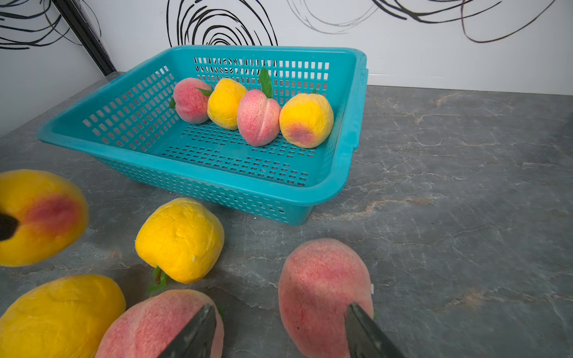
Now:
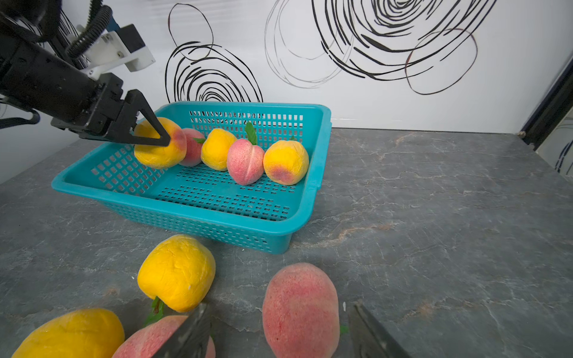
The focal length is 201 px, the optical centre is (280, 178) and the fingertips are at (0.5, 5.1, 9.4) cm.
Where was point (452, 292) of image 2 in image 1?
[506, 282]
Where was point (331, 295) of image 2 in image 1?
[365, 280]
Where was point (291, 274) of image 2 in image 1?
[316, 253]
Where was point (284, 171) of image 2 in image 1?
[305, 130]
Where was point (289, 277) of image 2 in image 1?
[313, 256]
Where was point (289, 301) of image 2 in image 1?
[314, 285]
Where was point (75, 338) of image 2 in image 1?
[65, 309]
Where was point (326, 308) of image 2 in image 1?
[360, 297]
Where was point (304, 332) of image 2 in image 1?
[333, 325]
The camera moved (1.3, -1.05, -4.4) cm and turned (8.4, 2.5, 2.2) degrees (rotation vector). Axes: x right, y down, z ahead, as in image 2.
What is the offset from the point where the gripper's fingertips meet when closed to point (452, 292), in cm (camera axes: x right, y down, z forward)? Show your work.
Same point in image 1: (506, 282)
Lens distortion: small
With the camera's turn undone = (506, 282) rotated by (-8.4, -2.5, -2.2) degrees = (510, 307)
Shift in x = 510 − 452 = 58 px
Pixels from centre = 510 − 280 = 230 px
Depth = (focal length × move right − pixels from centre × move ahead) / shift = (201 × 1.3 − 230 × (-4.4)) / 58 = (261.3 − (-1012)) / 58 = 1273.3 / 58 = 22.0 cm
Right of the camera ≈ 18.9 cm
Down from the camera ≈ 11.8 cm
From the fingertips = (right, down, depth) − fingertips = (18.9, 11.8, 22.0) − (0.5, 5.1, 9.4) = (18.4, 6.7, 12.6) cm
If I closed now, would that point be between the fingertips? no
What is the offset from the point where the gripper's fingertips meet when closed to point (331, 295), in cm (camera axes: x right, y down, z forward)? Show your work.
Same point in image 1: (365, 280)
Lens distortion: small
With the camera's turn undone = (365, 280) rotated by (-8.4, -2.5, -2.2) degrees = (367, 314)
Shift in x = 367 − 331 = 36 px
Pixels from centre = 367 − 280 = 87 px
Depth = (focal length × move right − pixels from centre × move ahead) / shift = (201 × 1.3 − 87 × (-4.4)) / 36 = (261.3 − (-382.8)) / 36 = 644.1 / 36 = 17.9 cm
Right of the camera ≈ 4.5 cm
Down from the camera ≈ 9.8 cm
From the fingertips = (right, down, depth) − fingertips = (4.5, 9.8, 17.9) − (0.5, 5.1, 9.4) = (4.0, 4.7, 8.5) cm
If I closed now, would that point be between the fingertips? no
